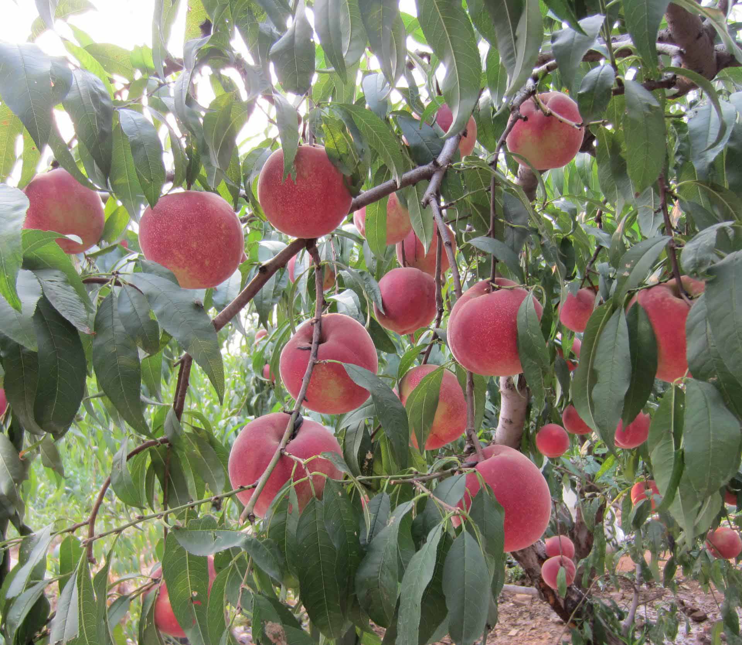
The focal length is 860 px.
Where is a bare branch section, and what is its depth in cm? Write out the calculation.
Pixel: (302, 389)
Edges: (251, 522), (313, 239)
Size in pixels = sqrt((313 - 251)^2 + (522 - 239)^2) = 290 px
Physical size ≈ 20.8 cm
Depth = focal length * physical size / size in pixels = 860 * 20.8 / 290 = 61.7 cm
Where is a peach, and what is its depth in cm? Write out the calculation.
Pixel: (263, 451)
Edges: (228, 467), (341, 449)
Size in pixels = sqrt((341 - 228)^2 + (467 - 449)^2) = 114 px
Physical size ≈ 8.7 cm
Depth = focal length * physical size / size in pixels = 860 * 8.7 / 114 = 65.6 cm
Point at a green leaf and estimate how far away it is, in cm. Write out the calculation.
Pixel: (57, 370)
Edges: (45, 297), (60, 432)
Size in pixels = sqrt((60 - 45)^2 + (432 - 297)^2) = 136 px
Physical size ≈ 8.2 cm
Depth = focal length * physical size / size in pixels = 860 * 8.2 / 136 = 51.9 cm
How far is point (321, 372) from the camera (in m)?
0.692
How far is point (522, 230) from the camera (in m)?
0.765
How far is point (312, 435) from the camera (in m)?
0.643
